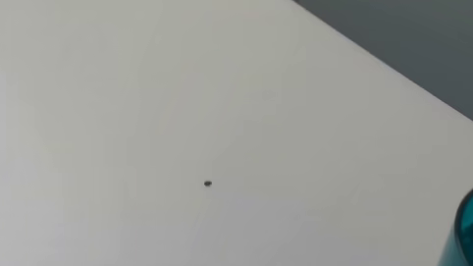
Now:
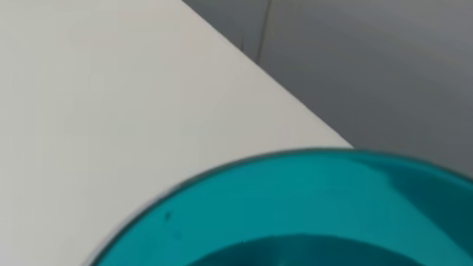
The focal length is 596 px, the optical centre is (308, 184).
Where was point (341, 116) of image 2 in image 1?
[389, 52]
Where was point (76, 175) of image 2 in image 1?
[100, 127]
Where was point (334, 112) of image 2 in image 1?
[381, 49]
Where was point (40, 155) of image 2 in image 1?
[60, 109]
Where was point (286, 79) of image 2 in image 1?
[324, 19]
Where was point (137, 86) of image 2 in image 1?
[161, 29]
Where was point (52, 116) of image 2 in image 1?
[70, 67]
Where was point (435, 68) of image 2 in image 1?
out of view
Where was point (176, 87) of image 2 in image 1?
[203, 26]
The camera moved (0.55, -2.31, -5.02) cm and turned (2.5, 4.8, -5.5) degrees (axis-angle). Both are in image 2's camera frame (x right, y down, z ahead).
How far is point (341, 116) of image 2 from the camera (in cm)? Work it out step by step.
In image 1: (389, 52)
Lens distortion: small
Without the rotation = (389, 52) rotated by (-2.5, -4.8, 5.5) degrees = (349, 86)
Disparity in y = 86 - 116 = -30 px
Pixels from centre = 86 - 184 = -98 px
Depth = (focal length × move down - pixels from centre × move ahead) / disparity = (596 × (-2.31) - (-98) × (-5.02)) / (-30) = (-1376.76 - 491.96) / (-30) = -1868.72 / (-30) = 62.3 cm
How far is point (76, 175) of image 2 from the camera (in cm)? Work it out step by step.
In image 1: (100, 127)
Lens distortion: small
Without the rotation = (100, 127) rotated by (-2.5, -4.8, 5.5) degrees = (49, 129)
Disparity in y = 129 - 175 = -46 px
Pixels from centre = 129 - 184 = -55 px
Depth = (focal length × move down - pixels from centre × move ahead) / disparity = (596 × (-2.31) - (-55) × (-5.02)) / (-46) = (-1376.76 - 276.1) / (-46) = -1652.86 / (-46) = 35.9 cm
